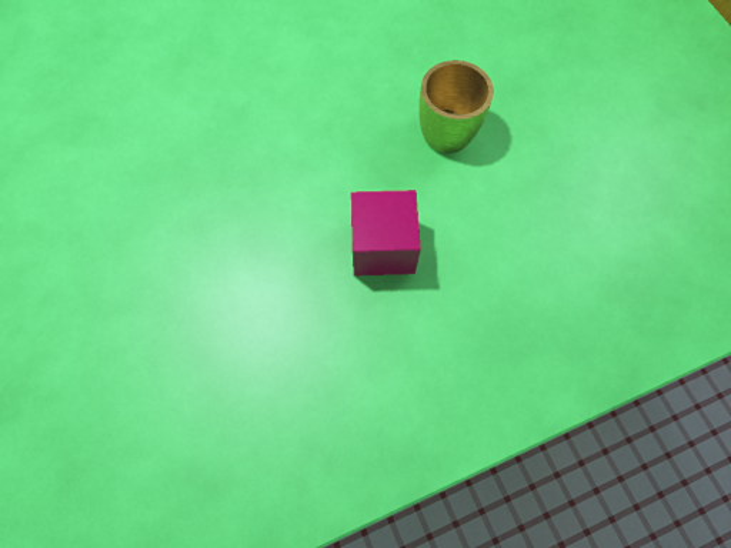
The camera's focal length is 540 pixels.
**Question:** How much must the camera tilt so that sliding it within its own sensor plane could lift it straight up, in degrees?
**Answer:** About 69°.

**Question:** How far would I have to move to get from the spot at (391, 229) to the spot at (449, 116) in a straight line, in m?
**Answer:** About 0.099 m.

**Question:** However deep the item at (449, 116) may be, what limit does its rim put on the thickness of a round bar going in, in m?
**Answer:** About 0.048 m.

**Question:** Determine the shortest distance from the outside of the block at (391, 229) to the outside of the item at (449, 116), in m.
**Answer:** About 0.061 m.

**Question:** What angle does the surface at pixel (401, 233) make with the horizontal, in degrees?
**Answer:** About 0°.

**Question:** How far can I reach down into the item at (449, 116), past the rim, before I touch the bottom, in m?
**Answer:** About 0.049 m.

